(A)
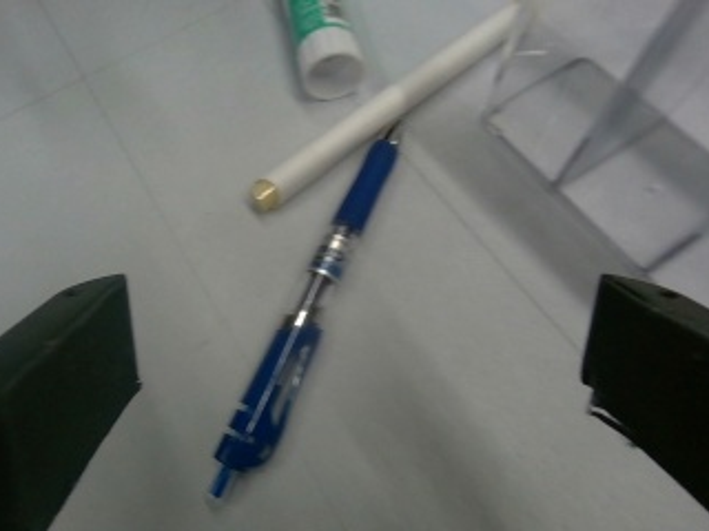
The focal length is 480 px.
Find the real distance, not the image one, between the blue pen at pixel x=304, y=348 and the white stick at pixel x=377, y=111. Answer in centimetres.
9.8 cm

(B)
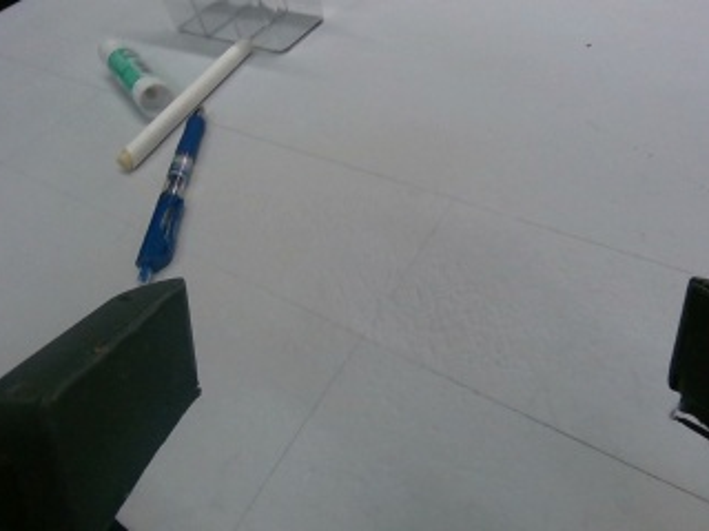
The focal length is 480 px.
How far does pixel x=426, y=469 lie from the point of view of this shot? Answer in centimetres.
17.8 cm

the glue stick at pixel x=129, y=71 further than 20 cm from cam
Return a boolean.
true

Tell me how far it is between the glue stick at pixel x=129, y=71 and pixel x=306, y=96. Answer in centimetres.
12.9 cm

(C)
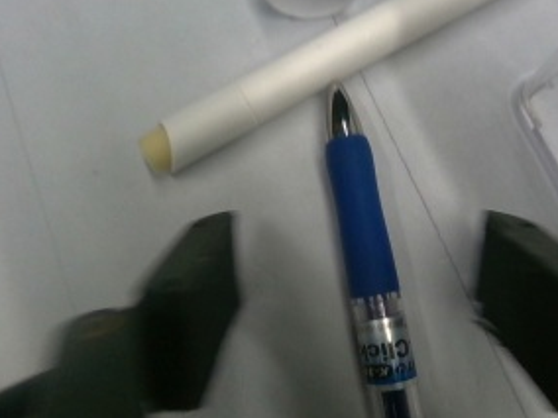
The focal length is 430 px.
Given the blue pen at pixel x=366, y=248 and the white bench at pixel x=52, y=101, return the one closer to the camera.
the blue pen

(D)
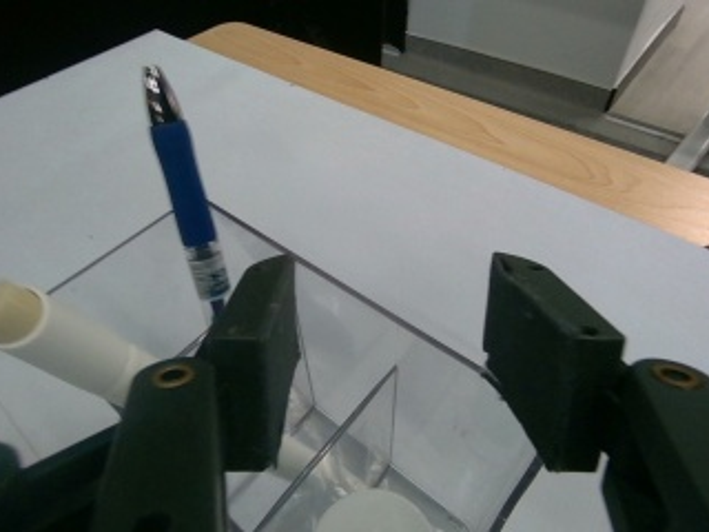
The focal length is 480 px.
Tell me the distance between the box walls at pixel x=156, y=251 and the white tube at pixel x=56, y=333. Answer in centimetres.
6.7 cm

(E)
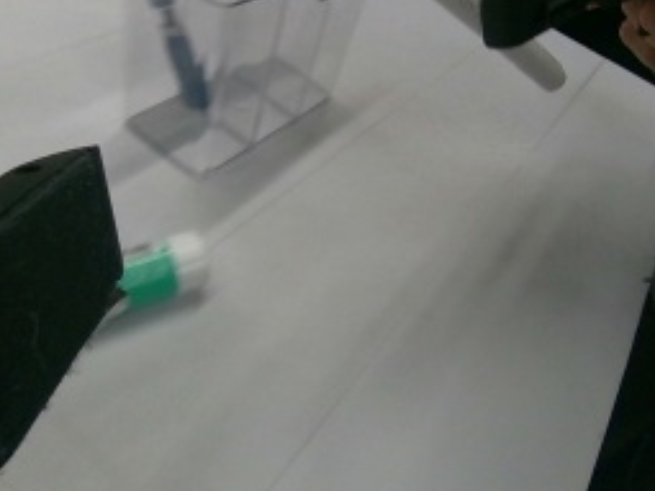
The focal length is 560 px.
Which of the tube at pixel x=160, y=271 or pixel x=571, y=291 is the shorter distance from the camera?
the tube at pixel x=160, y=271

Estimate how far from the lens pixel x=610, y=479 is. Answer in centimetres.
26.1 cm

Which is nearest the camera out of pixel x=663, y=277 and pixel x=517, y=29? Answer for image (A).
pixel x=663, y=277

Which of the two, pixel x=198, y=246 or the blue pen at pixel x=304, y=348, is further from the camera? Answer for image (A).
pixel x=198, y=246

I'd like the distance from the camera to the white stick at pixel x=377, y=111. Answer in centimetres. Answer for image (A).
19.1 cm

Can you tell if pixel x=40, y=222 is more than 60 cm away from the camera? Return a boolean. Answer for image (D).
false

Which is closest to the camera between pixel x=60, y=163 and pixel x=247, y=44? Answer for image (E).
pixel x=60, y=163

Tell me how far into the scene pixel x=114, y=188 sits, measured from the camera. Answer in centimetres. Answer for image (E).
27.8 cm

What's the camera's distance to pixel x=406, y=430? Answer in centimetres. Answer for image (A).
15.1 cm

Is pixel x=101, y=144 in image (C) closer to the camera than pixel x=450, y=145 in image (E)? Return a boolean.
true

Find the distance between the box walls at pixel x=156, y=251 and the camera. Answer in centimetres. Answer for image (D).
15.4 cm

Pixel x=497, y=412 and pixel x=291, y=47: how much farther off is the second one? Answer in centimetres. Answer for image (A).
6.3 cm

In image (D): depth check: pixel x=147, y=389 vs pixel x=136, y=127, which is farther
pixel x=136, y=127

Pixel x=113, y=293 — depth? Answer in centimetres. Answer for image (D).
14.8 cm

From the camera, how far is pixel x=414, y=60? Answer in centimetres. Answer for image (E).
43.5 cm

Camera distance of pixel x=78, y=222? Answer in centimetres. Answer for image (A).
18.1 cm

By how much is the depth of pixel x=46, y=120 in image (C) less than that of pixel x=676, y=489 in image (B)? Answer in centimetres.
3.4 cm

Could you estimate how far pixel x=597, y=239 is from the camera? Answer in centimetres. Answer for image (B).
22.2 cm

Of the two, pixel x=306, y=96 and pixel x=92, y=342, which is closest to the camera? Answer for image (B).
pixel x=92, y=342

